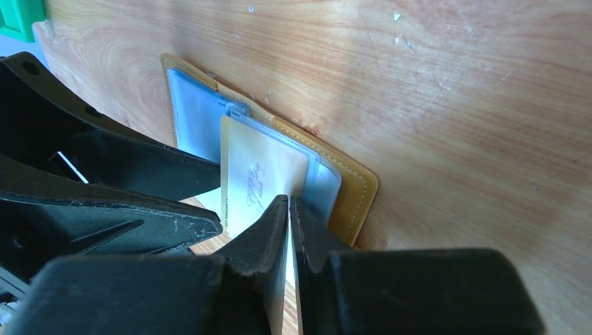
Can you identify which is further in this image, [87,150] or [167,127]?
[167,127]

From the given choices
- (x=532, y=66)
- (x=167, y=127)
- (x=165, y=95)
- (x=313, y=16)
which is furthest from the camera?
(x=167, y=127)

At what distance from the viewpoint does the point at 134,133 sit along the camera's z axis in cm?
16.7

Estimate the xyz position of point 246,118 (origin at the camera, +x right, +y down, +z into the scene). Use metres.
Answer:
(-0.024, -0.024, 0.154)

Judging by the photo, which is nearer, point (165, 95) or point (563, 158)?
point (563, 158)

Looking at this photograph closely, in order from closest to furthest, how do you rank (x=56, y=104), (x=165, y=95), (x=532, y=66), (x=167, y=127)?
(x=532, y=66) → (x=56, y=104) → (x=165, y=95) → (x=167, y=127)

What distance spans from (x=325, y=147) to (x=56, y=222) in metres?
0.121

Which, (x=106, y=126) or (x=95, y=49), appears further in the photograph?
(x=95, y=49)

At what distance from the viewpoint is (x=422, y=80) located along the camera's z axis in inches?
3.60

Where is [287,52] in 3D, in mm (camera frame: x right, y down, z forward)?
(-2, -48, 126)

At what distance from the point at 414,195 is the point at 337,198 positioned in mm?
35

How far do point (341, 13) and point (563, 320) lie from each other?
0.118 meters

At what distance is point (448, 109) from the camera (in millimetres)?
89

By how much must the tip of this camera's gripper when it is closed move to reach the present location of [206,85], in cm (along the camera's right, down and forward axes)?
(-4.5, -6.5, 2.6)

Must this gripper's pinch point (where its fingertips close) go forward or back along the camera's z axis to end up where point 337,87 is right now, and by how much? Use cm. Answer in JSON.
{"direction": "back", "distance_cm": 3.5}

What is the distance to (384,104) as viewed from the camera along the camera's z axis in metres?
0.103

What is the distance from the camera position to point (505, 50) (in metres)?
0.074

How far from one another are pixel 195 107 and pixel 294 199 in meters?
0.092

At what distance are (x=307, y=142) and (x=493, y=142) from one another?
7.1 centimetres

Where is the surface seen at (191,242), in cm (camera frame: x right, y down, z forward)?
(-5.0, 3.8, 14.8)

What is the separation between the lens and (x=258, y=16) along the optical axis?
13.0cm

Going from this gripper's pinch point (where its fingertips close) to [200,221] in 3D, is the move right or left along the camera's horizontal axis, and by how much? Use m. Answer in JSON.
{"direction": "left", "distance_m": 0.038}

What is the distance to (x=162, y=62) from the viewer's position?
21.0 centimetres

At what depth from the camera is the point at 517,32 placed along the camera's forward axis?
2.82 inches

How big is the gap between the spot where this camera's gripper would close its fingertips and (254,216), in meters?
0.034

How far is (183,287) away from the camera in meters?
0.032
